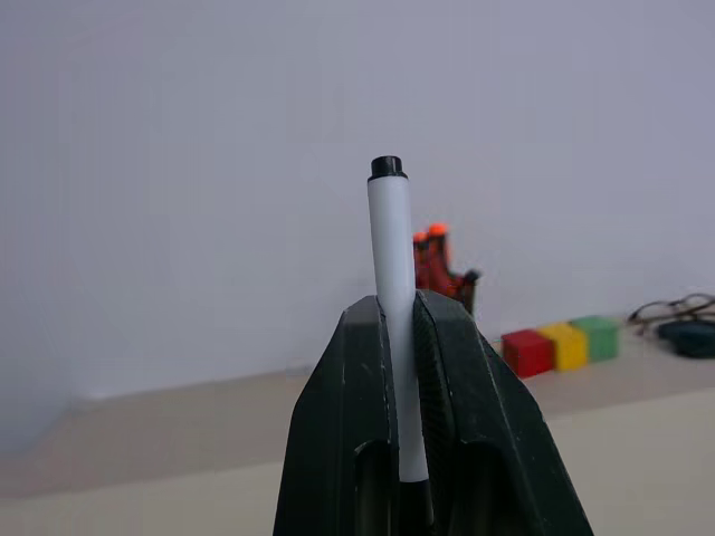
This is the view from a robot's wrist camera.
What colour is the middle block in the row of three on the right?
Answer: The middle block is yellow.
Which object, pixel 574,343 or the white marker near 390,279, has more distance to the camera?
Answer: pixel 574,343
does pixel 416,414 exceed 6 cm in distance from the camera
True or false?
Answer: true
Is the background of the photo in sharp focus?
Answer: No, the things in the background look blurry.
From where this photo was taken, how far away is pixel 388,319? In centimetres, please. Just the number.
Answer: 9.2
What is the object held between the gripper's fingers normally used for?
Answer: It looks like a marker pen, which is normally used for writing or drawing.
